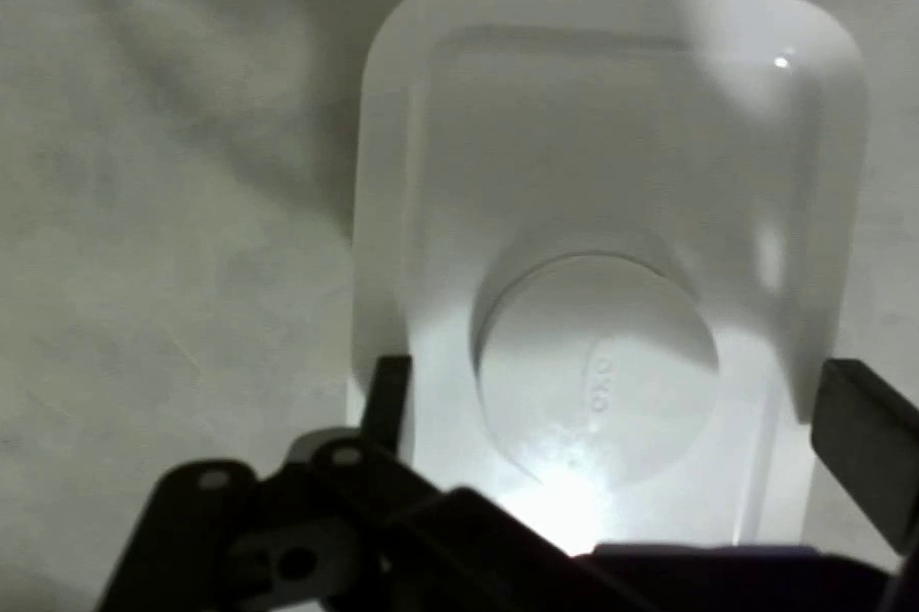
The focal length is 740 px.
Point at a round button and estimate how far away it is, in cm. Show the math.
Position in the image: (596, 354)
Edge pixels: (478, 371), (717, 371)
Apparent span = 717 - 478 = 239 px
Actual span ≈ 5.2 cm
Distance from the camera = focal length · actual span / apparent span = 740 · 5.2 / 239 = 16.1 cm
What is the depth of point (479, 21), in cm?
15.0
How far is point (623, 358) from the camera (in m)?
0.160
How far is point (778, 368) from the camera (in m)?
0.170
